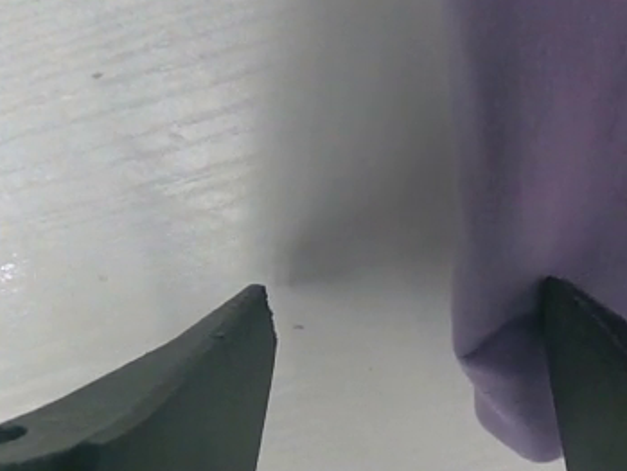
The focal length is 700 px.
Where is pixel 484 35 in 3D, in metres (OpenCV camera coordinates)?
(0.031, -0.037, 0.125)

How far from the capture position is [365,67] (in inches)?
5.26

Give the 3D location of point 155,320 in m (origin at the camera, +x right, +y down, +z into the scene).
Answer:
(-0.035, 0.019, 0.165)

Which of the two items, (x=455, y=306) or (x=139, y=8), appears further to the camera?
(x=455, y=306)

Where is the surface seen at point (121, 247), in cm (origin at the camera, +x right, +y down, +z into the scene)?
(-4.1, 0.2, 15.7)

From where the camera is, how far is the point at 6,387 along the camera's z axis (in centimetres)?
17.8

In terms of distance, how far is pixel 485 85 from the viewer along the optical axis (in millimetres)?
130

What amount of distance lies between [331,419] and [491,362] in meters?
0.043

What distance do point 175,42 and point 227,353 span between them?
0.060 meters

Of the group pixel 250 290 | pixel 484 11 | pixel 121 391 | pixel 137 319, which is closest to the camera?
pixel 121 391

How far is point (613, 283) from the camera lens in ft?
0.480

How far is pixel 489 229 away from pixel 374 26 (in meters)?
0.047

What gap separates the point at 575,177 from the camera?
135 millimetres

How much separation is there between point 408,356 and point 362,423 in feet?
0.075

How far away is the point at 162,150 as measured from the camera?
0.479ft

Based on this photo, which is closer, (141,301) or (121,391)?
(121,391)

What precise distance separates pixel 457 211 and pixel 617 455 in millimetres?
63

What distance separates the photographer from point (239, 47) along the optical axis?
135 millimetres

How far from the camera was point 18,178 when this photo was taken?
15.2 centimetres

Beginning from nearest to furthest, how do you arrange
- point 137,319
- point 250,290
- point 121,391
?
point 121,391 → point 250,290 → point 137,319

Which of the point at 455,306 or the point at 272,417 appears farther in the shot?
the point at 272,417

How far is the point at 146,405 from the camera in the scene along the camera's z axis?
0.294ft

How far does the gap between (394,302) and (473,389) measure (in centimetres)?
3.1
